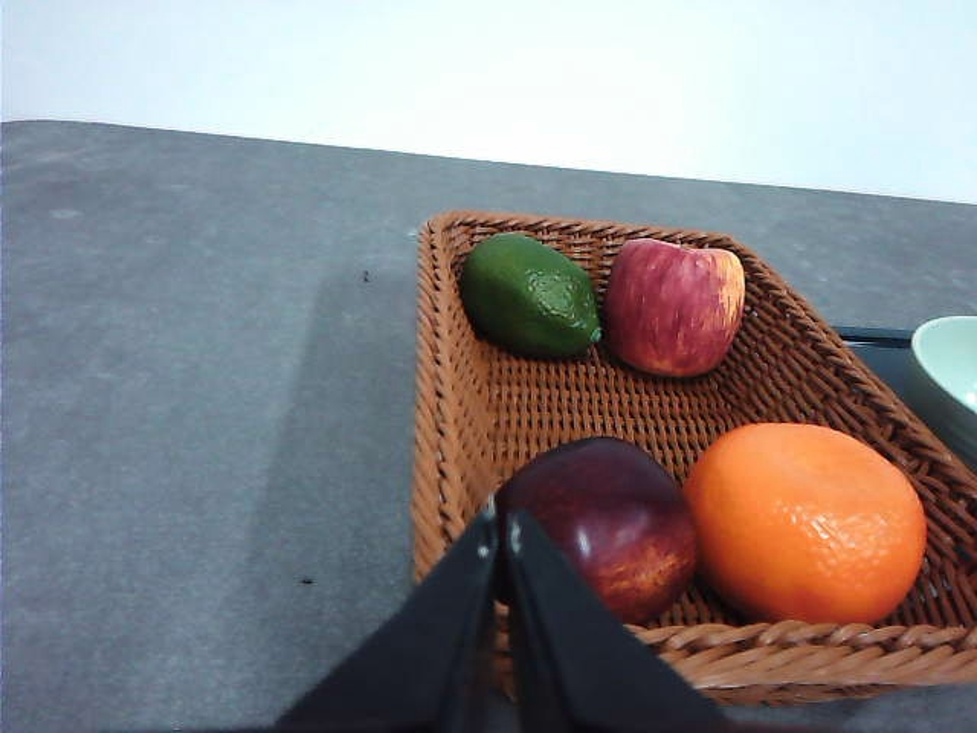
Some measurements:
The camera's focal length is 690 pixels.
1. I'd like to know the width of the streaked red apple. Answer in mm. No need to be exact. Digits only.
68
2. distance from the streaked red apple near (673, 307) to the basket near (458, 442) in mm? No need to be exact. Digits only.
153
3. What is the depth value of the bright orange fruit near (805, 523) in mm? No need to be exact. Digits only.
213
